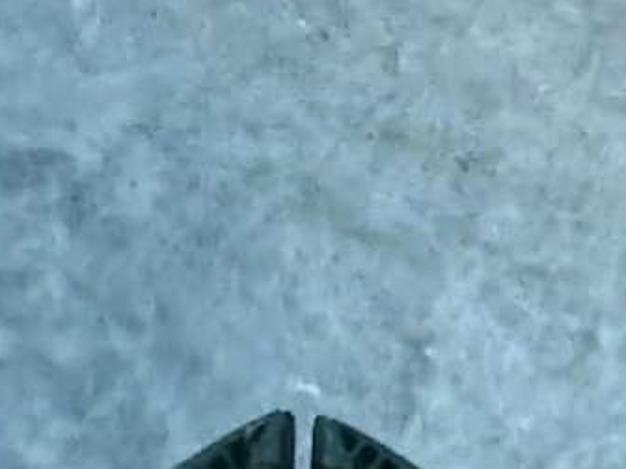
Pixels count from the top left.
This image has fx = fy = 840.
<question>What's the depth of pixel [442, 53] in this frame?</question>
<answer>Somewhere near 21.0 cm.</answer>
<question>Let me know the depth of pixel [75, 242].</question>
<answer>I'd estimate 17.9 cm.</answer>
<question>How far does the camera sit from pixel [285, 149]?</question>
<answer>Pixel [285, 149] sits about 19.4 cm away.</answer>
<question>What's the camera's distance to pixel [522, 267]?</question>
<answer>The depth is 19.5 cm.</answer>
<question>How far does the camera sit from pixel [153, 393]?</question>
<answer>17.2 cm.</answer>
